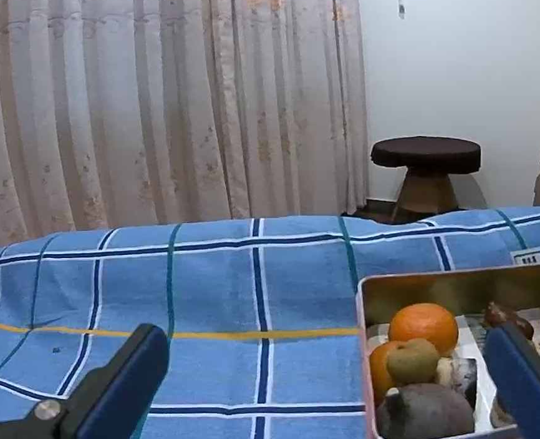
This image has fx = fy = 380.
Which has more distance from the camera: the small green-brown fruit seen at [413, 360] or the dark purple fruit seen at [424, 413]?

small green-brown fruit

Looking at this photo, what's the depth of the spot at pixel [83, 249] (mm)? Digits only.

351

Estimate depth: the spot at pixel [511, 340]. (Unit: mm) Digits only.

85

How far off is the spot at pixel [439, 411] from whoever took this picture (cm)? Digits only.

14.1

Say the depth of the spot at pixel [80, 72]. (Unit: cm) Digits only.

98.5

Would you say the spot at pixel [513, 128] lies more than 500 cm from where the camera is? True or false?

False

